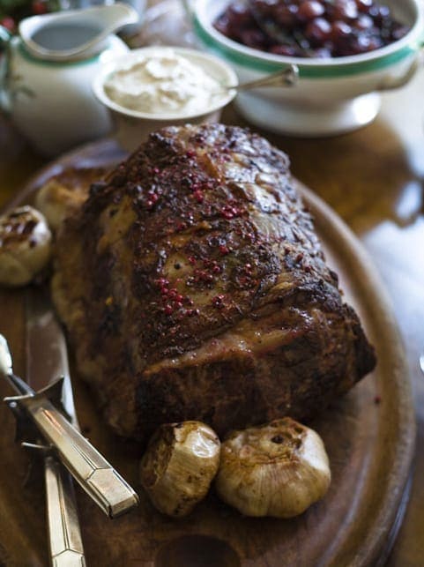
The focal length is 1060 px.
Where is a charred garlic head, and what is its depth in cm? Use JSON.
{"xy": [273, 469], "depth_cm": 59.8}
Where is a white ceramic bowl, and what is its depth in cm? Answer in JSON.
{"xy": [152, 122], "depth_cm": 81.4}
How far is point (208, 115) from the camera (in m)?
0.823
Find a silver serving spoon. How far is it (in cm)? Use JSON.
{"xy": [270, 79], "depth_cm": 85.6}
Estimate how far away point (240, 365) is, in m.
0.618
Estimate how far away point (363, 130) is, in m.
0.971
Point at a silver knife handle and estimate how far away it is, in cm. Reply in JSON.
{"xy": [82, 458], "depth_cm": 59.5}
